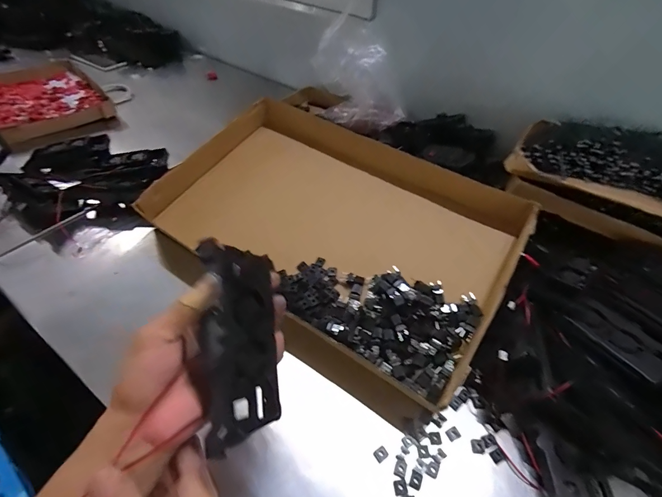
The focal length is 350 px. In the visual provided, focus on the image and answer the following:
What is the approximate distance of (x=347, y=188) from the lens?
59.4cm

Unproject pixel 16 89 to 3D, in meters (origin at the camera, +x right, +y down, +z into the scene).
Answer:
(-0.808, -0.409, 0.891)

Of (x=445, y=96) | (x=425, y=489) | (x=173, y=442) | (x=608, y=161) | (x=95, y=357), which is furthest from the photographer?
(x=445, y=96)

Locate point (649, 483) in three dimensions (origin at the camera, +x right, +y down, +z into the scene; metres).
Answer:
(0.336, 0.248, 0.366)

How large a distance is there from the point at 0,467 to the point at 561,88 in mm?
1270

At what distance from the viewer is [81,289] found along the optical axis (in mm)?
497

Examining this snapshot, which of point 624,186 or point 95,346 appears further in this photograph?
point 624,186

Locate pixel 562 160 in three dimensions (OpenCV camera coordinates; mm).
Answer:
(352, -133, 527)

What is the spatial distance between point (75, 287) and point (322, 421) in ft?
1.307

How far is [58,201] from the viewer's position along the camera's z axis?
0.560 m

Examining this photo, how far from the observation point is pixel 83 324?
45.6cm

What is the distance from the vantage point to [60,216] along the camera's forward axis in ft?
1.884

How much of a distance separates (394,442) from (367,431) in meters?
0.030

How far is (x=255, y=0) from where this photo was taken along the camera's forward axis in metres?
1.201

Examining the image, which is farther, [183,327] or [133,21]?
[133,21]

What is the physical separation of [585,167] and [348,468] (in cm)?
53.1

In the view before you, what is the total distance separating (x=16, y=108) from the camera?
840 mm

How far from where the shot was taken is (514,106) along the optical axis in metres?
0.847

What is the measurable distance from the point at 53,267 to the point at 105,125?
45.6 cm

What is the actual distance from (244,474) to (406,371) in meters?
0.206

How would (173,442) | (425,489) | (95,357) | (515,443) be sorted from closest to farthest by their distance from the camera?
(173,442), (425,489), (515,443), (95,357)

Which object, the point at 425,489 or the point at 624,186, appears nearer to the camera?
the point at 425,489

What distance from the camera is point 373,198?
1.936 ft
